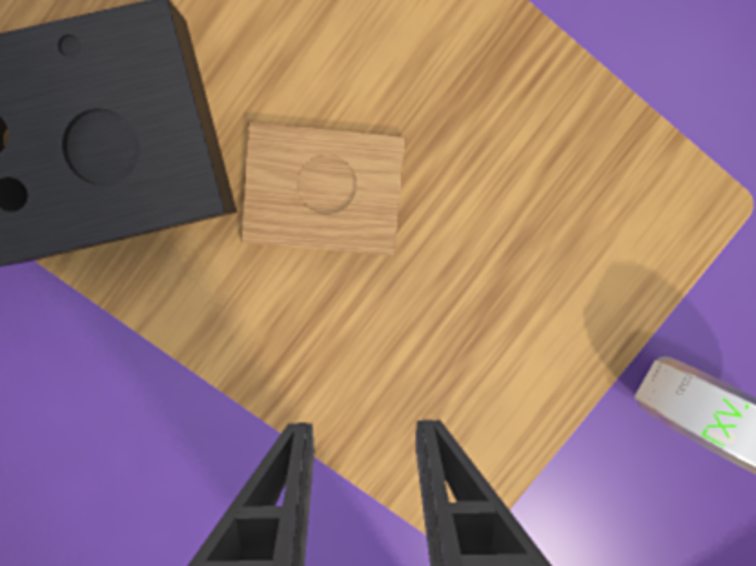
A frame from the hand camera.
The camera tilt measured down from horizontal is 81 degrees.
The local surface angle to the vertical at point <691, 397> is 29 degrees.
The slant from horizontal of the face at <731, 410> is 36 degrees.
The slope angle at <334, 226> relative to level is 0 degrees.
